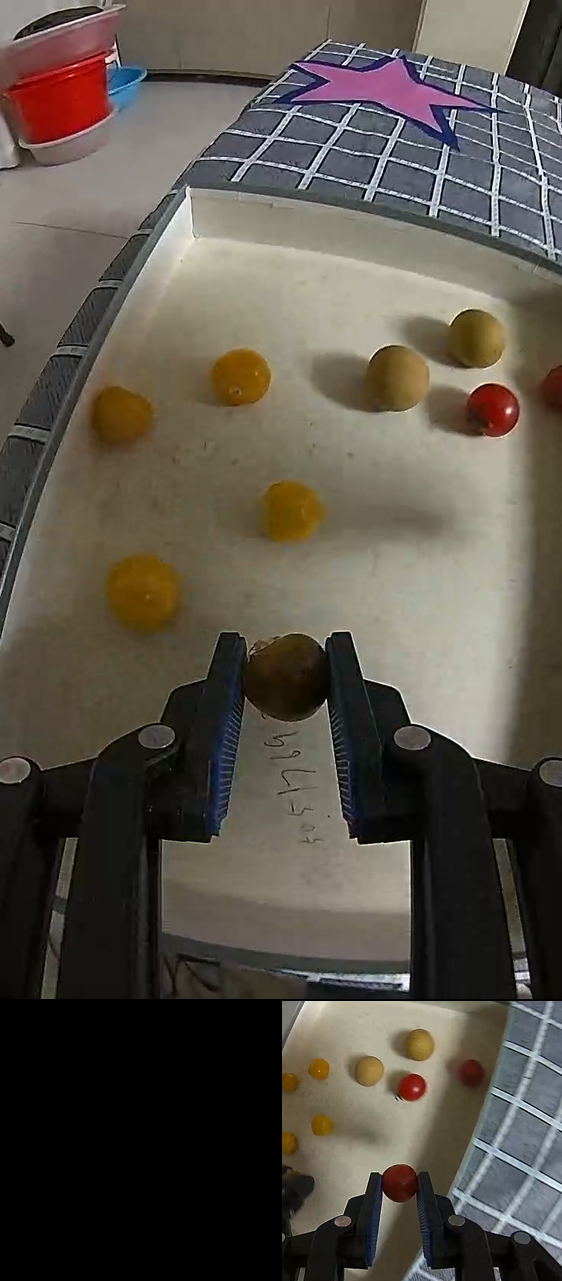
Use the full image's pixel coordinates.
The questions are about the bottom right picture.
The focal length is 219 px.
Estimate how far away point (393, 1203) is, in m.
0.181
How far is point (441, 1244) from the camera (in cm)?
6.6
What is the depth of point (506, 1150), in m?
0.155
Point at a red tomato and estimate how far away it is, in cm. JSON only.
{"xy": [400, 1182], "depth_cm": 10.9}
